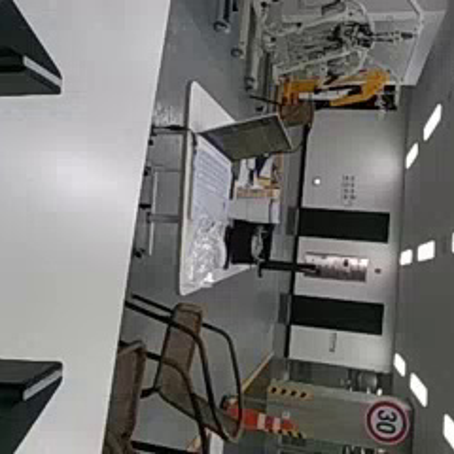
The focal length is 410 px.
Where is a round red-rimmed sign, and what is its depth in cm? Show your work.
Position in the image: (386, 417)
Edge pixels: (366, 423), (409, 423)
Size in the image = 409 − 366 = 43 px
Actual size ≈ 45.6 cm
Distance from the camera = focal length × actual size / size in the image = 410 × 45.6 / 43 = 434.8 cm
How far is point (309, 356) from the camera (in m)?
10.60
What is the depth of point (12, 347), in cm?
42.3
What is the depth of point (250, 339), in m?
6.35
